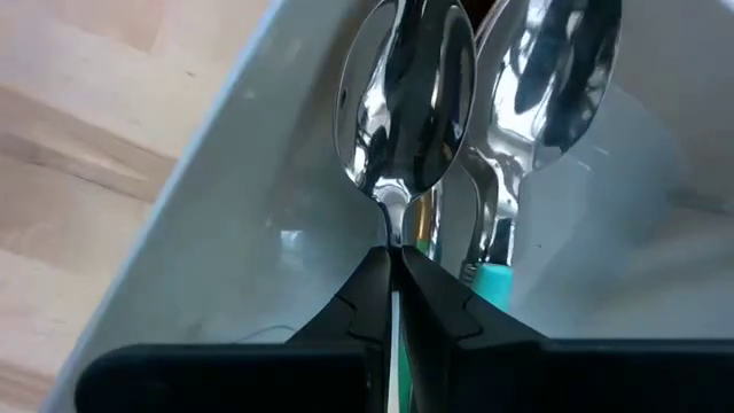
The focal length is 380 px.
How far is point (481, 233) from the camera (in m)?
0.12
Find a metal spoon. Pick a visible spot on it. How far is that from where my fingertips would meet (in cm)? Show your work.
Where the fingertips would meet: pixel (401, 268), depth ≈ 10.9 cm
Metal spoon: pixel (406, 91), depth ≈ 10.2 cm
Forward = object depth − fingertip depth = 10.2 − 10.9 = -0.7 cm
Right of the fingertips ≈ 0.1 cm
Down from the fingertips ≈ -4.9 cm
Total distance = √(forward² + right² + down²) = √((-0.7)² + 0.1² + (-4.9)²) = 5.0 cm
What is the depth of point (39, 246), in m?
0.14
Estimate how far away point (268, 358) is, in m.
0.04
